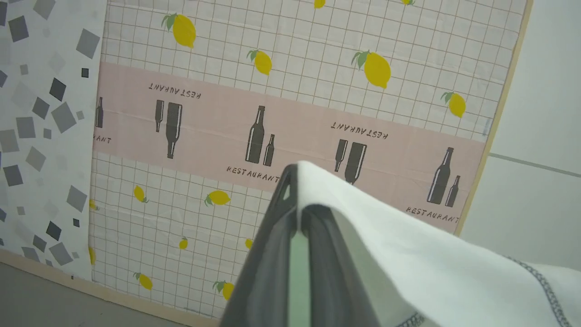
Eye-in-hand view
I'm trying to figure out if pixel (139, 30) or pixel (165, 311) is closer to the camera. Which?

pixel (139, 30)

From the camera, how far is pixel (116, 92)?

72.2cm

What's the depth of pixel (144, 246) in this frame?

80.4cm

